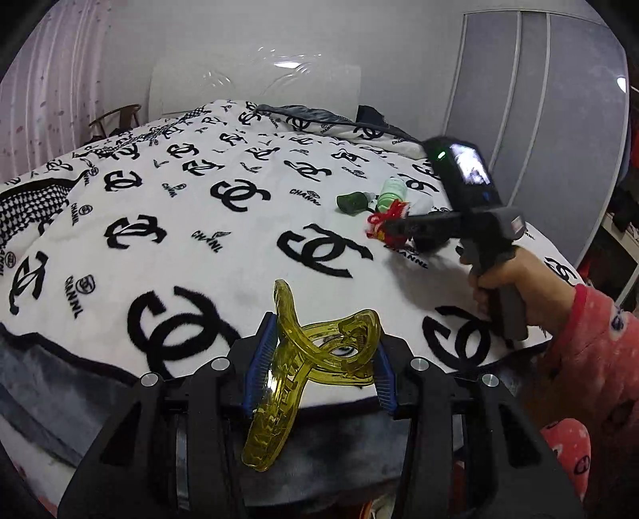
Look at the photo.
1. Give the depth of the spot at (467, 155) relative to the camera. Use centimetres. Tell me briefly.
Around 20.1 centimetres.
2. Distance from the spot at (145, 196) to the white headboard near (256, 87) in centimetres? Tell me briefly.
Best guess: 175.4 centimetres.
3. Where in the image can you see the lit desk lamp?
No lit desk lamp in view, so I can't say.
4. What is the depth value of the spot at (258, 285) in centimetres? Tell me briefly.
Looks like 23.2 centimetres.
